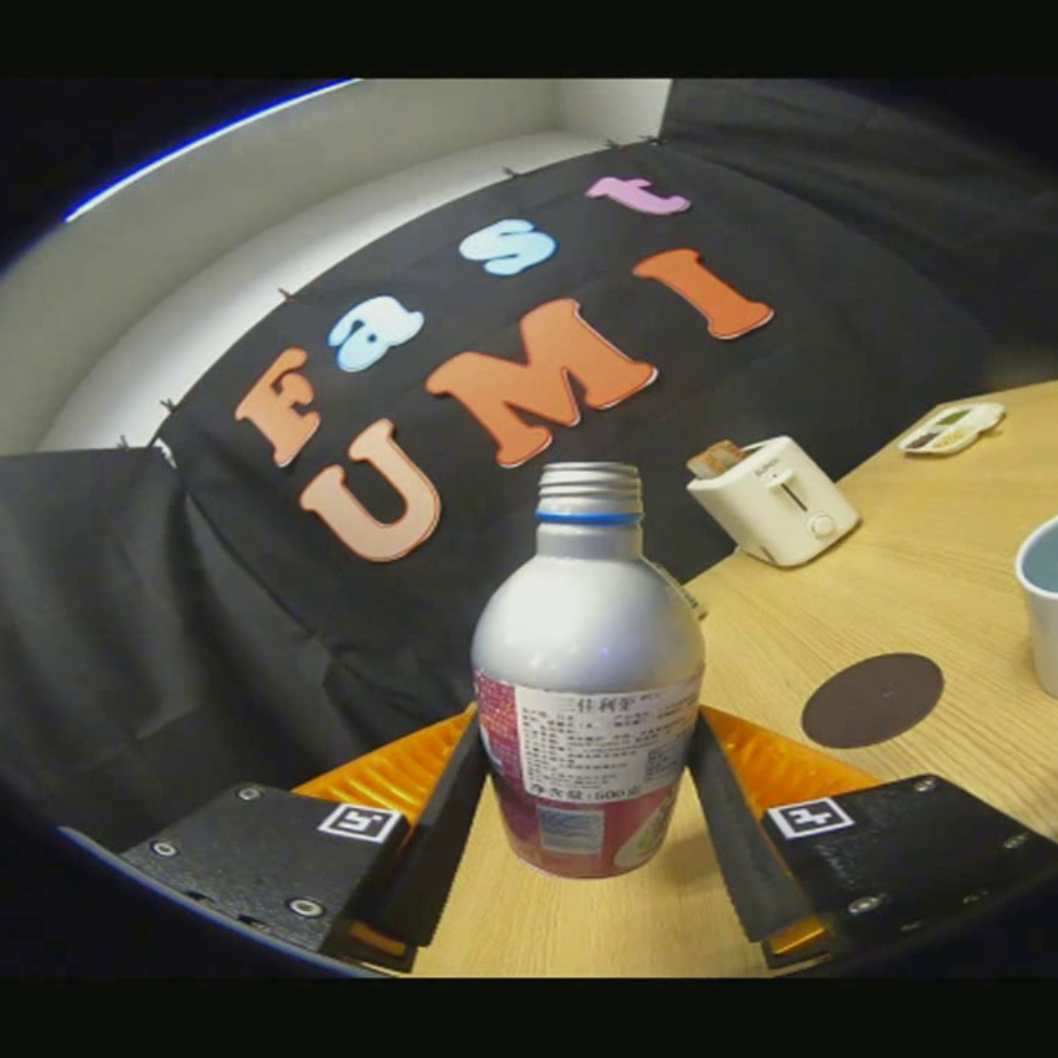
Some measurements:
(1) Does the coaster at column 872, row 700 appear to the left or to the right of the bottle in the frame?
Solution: right
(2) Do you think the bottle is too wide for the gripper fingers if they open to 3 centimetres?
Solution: yes
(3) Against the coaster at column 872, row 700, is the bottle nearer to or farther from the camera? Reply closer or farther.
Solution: closer
